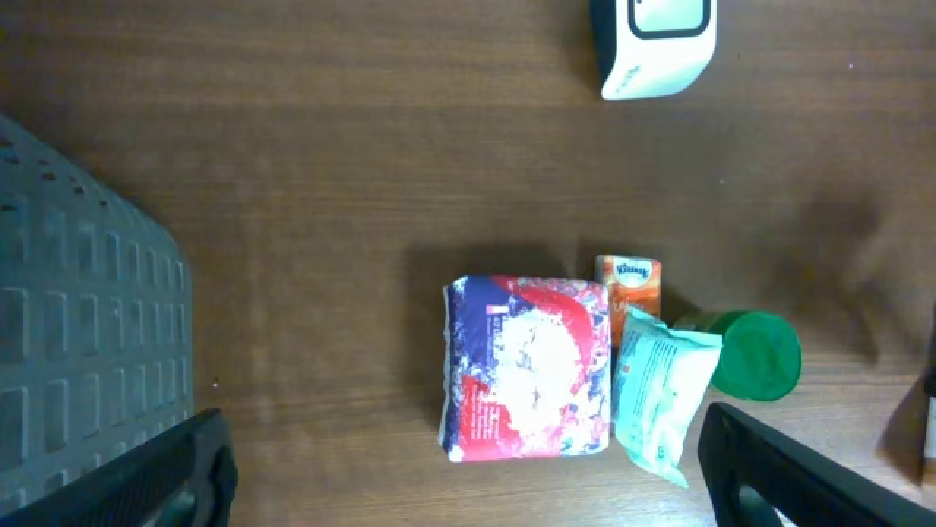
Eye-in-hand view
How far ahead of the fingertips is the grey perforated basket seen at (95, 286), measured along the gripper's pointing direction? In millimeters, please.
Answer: 142 mm.
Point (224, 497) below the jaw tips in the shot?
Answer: Yes.
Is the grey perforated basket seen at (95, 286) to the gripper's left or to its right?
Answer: Left.
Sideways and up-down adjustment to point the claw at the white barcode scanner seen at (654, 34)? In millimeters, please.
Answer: Right by 151 mm / up by 71 mm.
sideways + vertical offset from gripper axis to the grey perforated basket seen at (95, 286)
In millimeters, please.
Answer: Left by 193 mm / down by 45 mm.
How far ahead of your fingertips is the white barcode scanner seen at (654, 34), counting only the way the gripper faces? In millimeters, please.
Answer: 361 mm.
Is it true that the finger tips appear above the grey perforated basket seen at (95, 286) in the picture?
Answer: No.
